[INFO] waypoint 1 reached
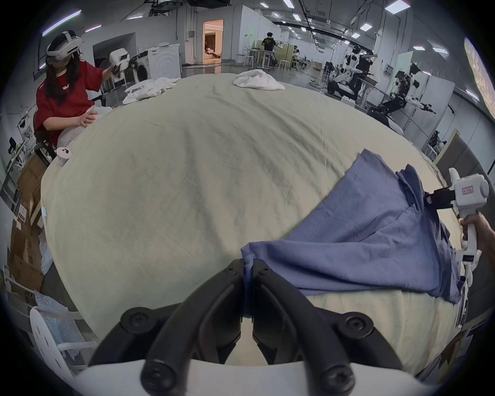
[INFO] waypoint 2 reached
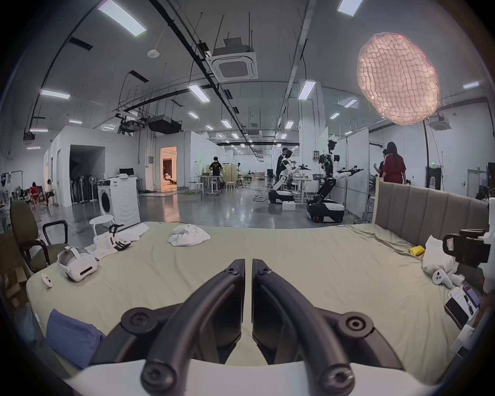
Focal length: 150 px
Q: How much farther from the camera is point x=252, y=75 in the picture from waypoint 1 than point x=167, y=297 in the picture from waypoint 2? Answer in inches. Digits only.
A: 6.8
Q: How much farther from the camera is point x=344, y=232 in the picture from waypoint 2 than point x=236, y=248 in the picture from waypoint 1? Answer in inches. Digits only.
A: 28.4
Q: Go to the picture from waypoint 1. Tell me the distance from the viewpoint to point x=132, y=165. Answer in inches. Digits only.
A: 8.7
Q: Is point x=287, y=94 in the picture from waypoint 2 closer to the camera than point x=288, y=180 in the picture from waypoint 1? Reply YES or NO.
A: NO
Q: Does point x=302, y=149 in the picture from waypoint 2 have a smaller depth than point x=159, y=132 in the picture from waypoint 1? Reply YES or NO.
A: NO
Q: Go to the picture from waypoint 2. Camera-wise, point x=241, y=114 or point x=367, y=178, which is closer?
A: point x=367, y=178
